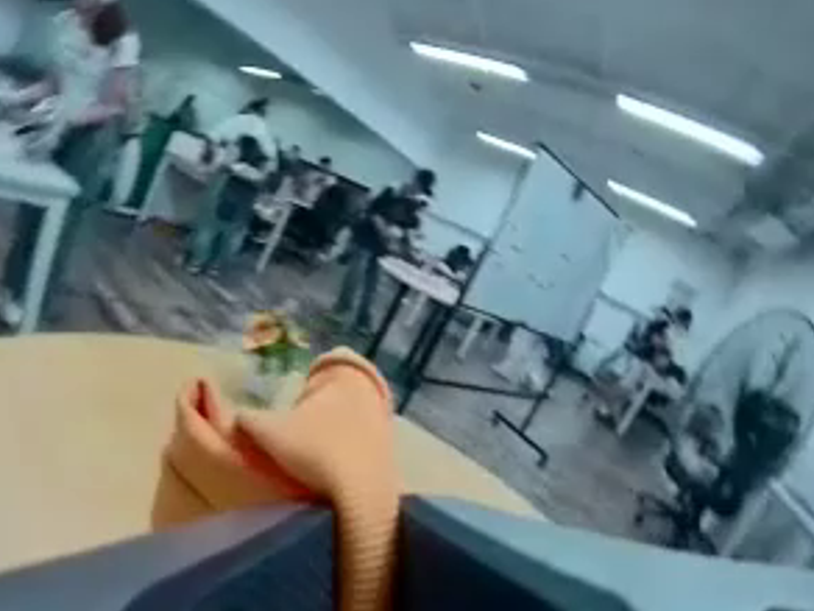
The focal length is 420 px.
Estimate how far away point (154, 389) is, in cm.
53.8
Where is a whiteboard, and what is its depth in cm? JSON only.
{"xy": [553, 249], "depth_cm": 216.5}
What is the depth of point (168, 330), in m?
2.214
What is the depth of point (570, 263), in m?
2.273
